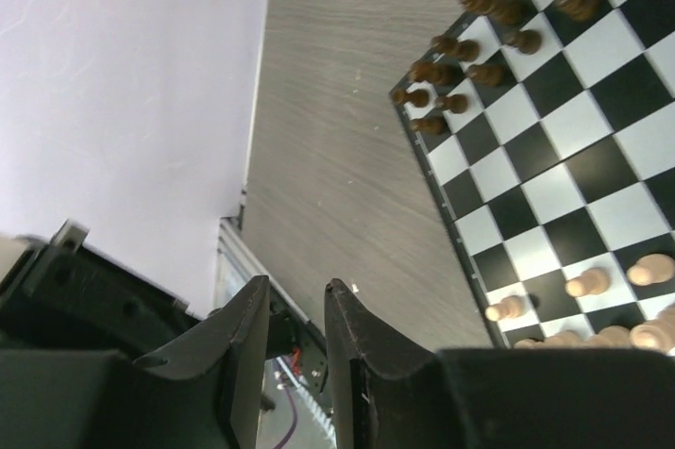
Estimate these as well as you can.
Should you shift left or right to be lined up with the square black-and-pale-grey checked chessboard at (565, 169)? right
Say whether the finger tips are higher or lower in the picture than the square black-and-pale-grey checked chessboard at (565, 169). lower
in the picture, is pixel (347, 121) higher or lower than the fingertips higher
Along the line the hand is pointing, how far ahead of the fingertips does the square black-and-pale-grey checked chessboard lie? 118 millimetres
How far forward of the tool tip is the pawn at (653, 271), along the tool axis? 40 millimetres
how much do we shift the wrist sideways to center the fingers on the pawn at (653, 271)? right: 192 millimetres
